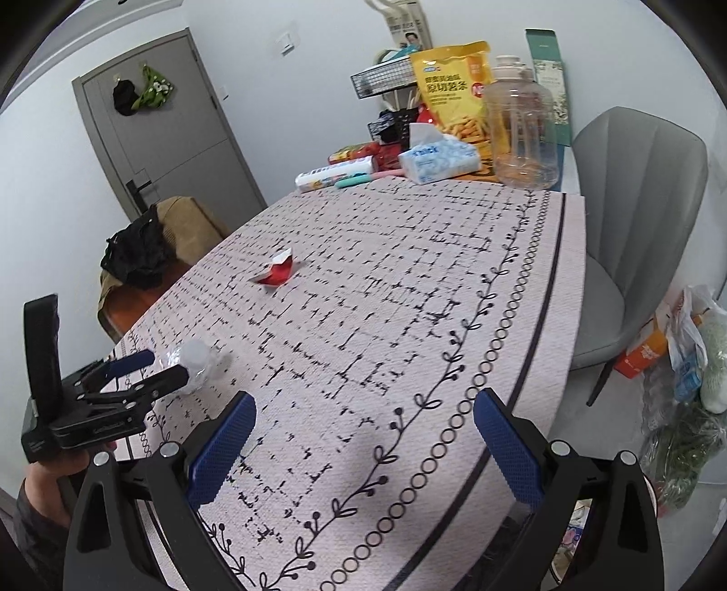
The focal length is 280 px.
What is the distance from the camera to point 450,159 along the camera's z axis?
436 mm

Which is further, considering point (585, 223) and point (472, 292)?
point (585, 223)

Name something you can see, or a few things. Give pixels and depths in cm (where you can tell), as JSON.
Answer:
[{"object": "bottle", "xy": [200, 361], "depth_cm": 24.5}, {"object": "grey chair", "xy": [636, 218]}]

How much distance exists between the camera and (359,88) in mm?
705

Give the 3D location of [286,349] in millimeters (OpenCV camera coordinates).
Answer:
(-75, 37, 264)

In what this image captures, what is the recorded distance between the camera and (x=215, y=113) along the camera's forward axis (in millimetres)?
1322

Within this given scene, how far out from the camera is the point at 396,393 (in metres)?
0.198

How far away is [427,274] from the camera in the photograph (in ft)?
0.929

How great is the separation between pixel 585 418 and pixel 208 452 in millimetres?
1051

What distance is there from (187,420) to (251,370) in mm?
94

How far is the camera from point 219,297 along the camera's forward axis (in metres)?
0.389

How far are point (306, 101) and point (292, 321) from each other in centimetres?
124.0

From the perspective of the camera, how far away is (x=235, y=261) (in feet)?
1.548

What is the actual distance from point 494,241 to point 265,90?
1.504m

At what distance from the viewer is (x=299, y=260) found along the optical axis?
387 millimetres

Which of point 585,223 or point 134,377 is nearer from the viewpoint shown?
point 585,223

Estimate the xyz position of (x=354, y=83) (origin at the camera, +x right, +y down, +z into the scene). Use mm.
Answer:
(-32, -758, 698)

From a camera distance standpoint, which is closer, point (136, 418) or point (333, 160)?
point (136, 418)
